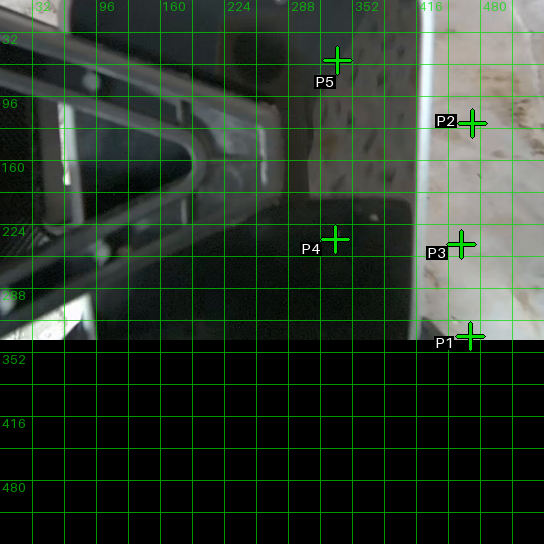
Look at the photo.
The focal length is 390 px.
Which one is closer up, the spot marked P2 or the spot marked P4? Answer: The spot marked P4.
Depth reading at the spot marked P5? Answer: 0.078 m.
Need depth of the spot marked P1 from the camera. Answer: 0.154 m.
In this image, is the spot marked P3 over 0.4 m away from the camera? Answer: No.
